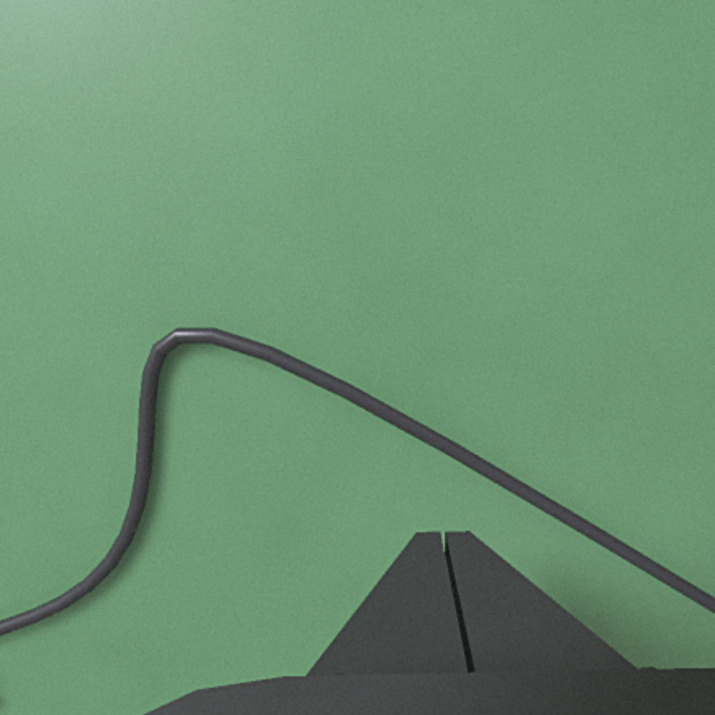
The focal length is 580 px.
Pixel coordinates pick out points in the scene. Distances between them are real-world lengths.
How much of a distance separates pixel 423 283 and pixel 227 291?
2.21 inches

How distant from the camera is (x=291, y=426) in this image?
17.7 cm

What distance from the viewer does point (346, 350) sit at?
0.17 metres

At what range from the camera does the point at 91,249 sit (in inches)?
6.59

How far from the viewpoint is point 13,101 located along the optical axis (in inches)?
6.29

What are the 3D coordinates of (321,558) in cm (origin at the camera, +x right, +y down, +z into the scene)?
(-1.2, 6.6, 18.6)

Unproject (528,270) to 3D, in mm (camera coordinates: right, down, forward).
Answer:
(49, -25, 164)

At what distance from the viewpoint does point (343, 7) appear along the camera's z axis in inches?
5.97

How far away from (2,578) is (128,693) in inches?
2.27

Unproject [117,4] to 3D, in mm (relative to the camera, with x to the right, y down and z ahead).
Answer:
(-60, -89, 154)

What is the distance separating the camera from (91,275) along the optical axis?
16.9 cm

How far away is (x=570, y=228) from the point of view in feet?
0.53

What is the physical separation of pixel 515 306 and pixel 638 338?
1.52 inches

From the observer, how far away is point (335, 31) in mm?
153

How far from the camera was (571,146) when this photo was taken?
156mm

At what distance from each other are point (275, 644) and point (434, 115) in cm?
17.3
